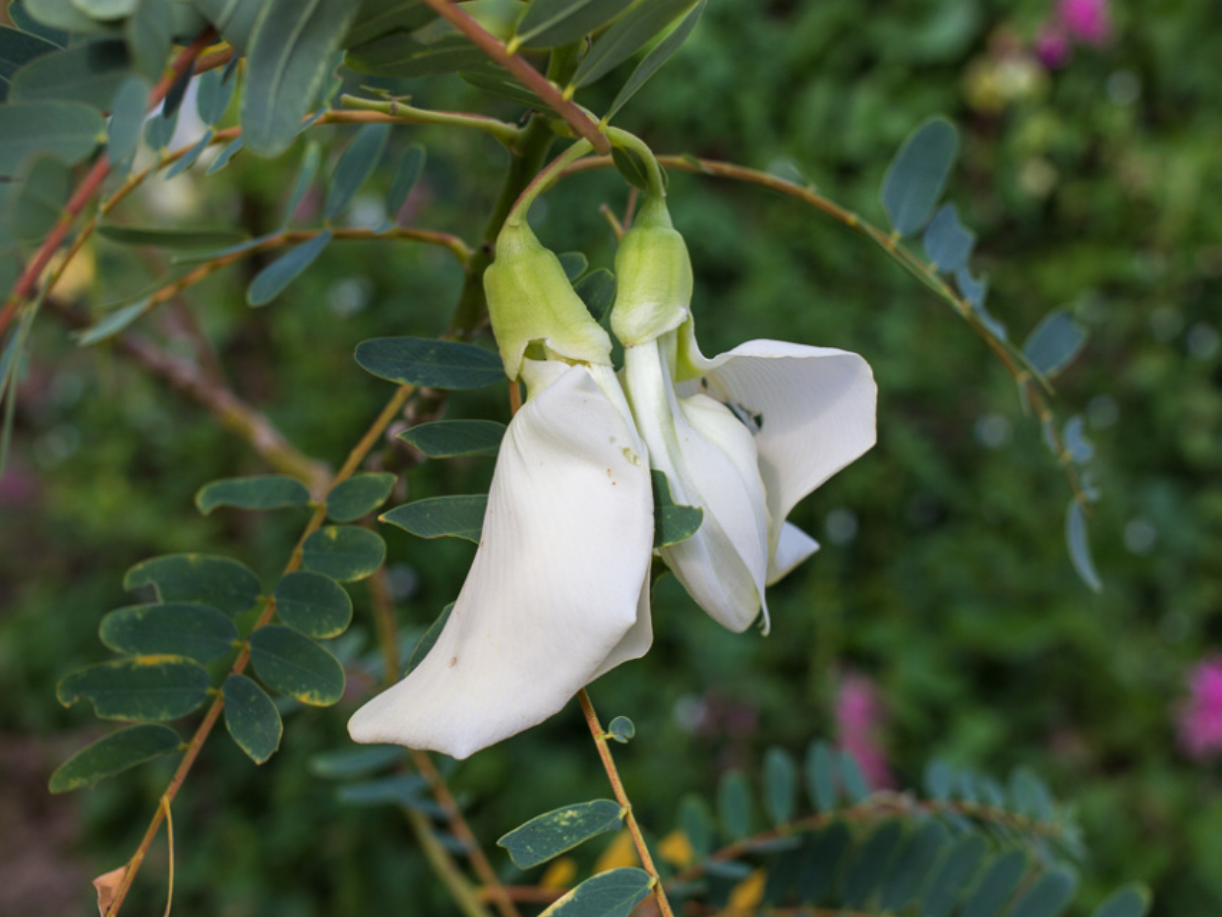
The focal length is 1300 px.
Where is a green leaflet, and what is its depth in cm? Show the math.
Position in the image: (114, 756)
Endpoints: (50, 782), (177, 732)
Size in the image = √((177 − 50)² + (782 − 732)²) = 136 px
Actual size ≈ 2.3 cm
Distance = focal length × actual size ÷ size in the image = 1300 × 2.3 ÷ 136 = 22.0 cm
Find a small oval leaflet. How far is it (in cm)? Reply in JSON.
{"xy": [13, 137], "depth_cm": 18.2}
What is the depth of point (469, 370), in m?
0.232
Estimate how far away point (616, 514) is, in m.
0.185
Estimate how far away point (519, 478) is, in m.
0.193
